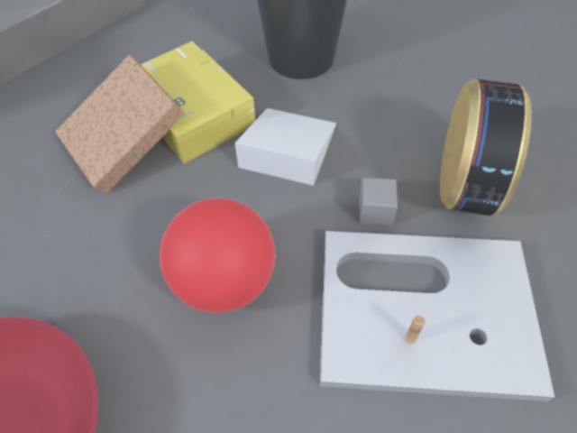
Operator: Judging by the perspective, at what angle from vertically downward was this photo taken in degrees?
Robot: 35
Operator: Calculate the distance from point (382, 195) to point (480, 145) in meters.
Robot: 0.070
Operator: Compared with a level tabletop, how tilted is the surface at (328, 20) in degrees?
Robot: 83
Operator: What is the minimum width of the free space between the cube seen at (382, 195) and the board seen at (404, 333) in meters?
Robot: 0.013
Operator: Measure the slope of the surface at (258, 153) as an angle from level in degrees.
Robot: 89
